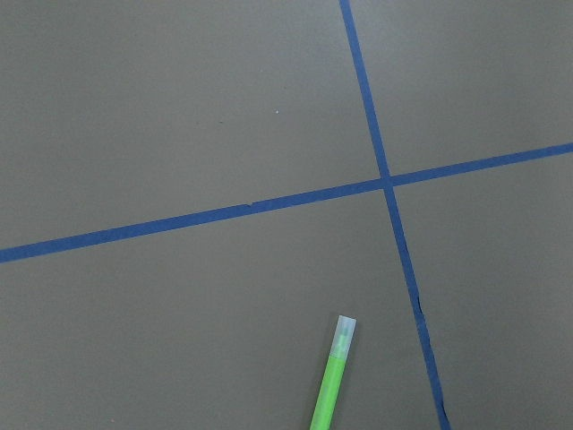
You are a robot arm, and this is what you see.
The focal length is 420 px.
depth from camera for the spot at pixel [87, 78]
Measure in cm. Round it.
Approx. 35 centimetres.
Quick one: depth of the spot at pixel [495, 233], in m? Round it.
Approx. 0.42 metres.
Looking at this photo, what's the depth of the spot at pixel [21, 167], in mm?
Approx. 331 millimetres.
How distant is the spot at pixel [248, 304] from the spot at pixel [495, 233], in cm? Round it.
Approx. 26 centimetres.
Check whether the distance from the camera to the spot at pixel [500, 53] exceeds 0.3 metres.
Yep.
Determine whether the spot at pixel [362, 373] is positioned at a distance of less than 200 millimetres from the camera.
Nope.
